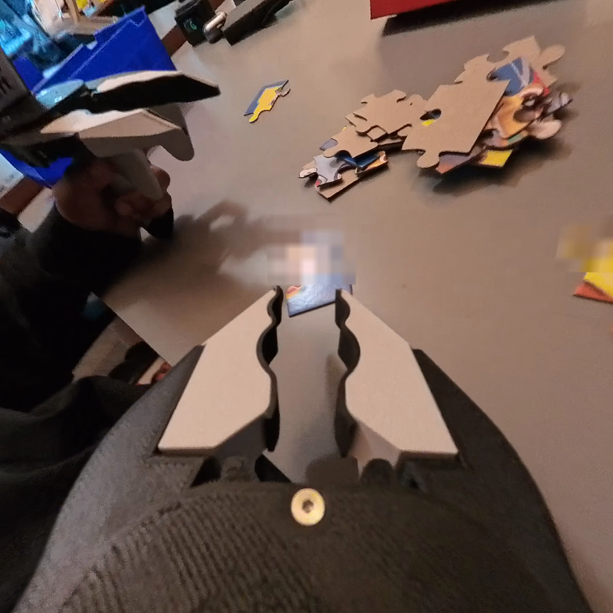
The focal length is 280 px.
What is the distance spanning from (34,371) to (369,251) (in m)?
0.39

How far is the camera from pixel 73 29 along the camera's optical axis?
0.92 meters

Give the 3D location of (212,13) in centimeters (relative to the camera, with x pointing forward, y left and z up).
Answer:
(60.1, 19.6, 60.7)

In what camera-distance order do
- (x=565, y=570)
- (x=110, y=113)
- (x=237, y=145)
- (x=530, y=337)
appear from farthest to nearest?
(x=237, y=145), (x=110, y=113), (x=530, y=337), (x=565, y=570)

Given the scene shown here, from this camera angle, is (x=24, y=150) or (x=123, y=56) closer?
(x=24, y=150)

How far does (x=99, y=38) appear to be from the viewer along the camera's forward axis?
53.7 centimetres

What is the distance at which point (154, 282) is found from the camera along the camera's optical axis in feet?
0.90

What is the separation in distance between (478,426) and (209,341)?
84 millimetres

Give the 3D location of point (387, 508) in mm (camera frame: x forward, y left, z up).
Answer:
(48, -15, -36)

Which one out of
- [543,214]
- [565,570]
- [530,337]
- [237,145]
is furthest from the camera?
[237,145]

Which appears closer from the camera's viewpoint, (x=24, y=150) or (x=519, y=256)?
(x=519, y=256)

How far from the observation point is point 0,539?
149 millimetres

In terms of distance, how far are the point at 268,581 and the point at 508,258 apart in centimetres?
17.3

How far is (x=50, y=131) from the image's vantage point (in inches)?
7.29

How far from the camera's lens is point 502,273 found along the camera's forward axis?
14.8 centimetres

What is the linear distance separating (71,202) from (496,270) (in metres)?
0.31

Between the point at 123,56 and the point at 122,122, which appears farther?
the point at 123,56

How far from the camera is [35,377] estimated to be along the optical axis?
1.035ft

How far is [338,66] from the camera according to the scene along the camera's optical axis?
32.7cm

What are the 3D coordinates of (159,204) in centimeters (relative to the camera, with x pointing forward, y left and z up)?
(26.6, 13.8, 9.5)

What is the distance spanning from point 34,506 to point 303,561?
0.22 m

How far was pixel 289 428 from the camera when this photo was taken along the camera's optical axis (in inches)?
6.05

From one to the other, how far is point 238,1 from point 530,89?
0.71 meters
